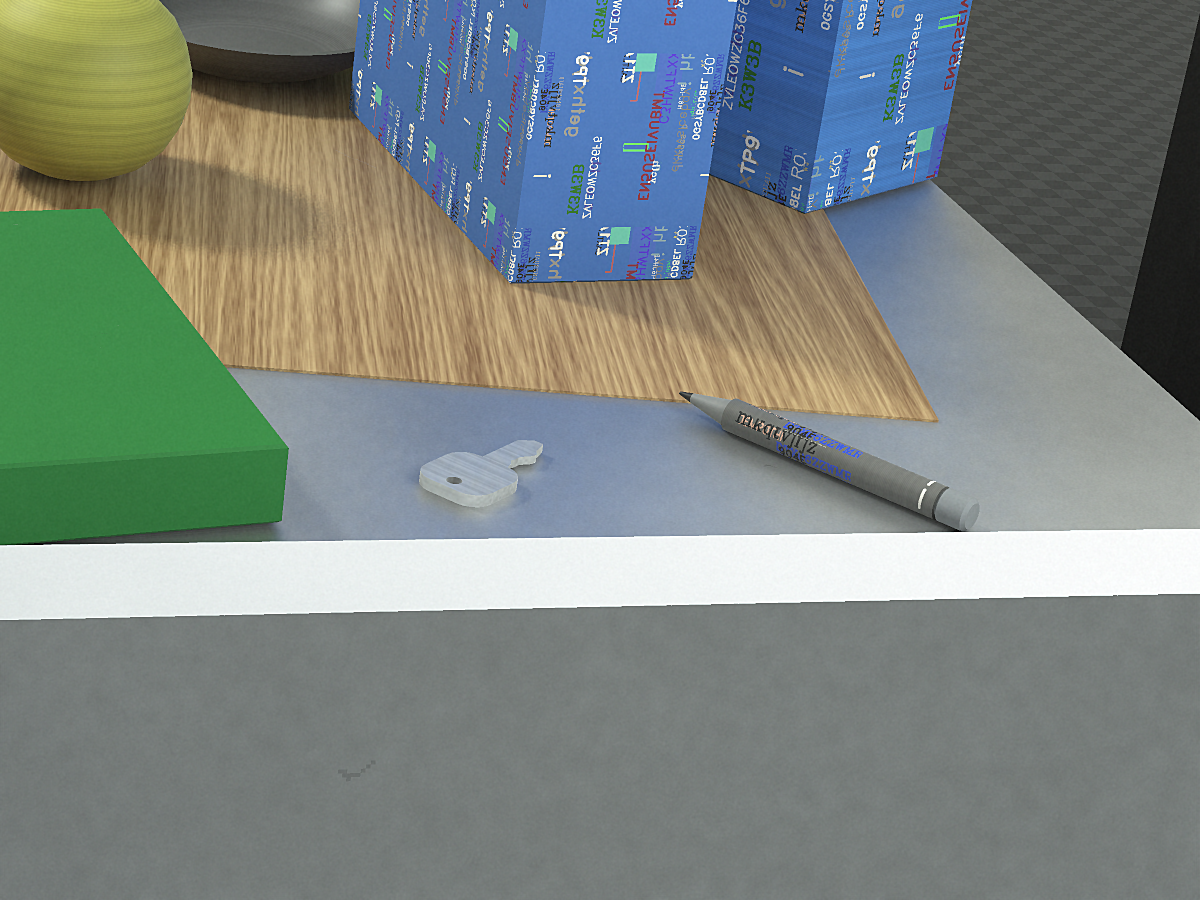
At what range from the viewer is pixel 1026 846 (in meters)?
0.403

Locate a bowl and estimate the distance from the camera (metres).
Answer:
[270,35], 0.968 metres

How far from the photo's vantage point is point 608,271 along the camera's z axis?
2.625 ft

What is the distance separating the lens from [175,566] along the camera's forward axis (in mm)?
356

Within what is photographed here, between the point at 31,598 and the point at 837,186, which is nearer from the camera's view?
the point at 31,598

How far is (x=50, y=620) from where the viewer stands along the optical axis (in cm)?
33.9

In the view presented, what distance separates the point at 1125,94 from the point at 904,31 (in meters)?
3.005

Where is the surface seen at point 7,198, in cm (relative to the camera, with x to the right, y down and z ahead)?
(-17.5, -7.4, 79.7)

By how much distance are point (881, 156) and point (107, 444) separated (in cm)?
37.2

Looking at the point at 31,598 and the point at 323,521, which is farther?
the point at 323,521

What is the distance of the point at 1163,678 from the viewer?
1.300ft

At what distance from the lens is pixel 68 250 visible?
0.712 m

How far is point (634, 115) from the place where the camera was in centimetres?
78.0

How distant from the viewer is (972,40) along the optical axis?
12.958ft

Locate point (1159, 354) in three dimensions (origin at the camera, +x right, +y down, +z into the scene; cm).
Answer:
(46.2, -7.9, 222.6)

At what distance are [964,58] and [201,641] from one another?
11.817ft

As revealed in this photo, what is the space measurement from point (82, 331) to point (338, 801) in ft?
1.064

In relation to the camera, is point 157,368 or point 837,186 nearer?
point 157,368

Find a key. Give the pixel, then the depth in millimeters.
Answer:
[478, 474], 664 millimeters
